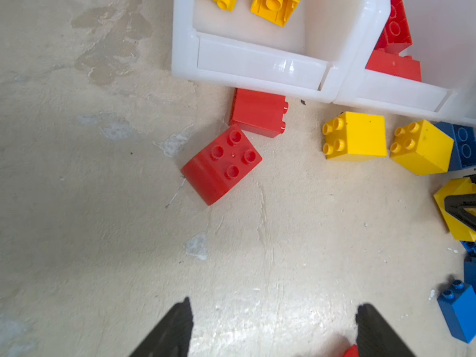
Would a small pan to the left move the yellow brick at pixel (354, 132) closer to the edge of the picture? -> yes
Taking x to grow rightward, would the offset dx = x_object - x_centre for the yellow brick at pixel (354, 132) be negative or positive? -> positive
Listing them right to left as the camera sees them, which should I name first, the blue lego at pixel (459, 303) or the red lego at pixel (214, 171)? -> the blue lego
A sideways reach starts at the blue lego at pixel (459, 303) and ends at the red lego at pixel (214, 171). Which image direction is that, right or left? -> left
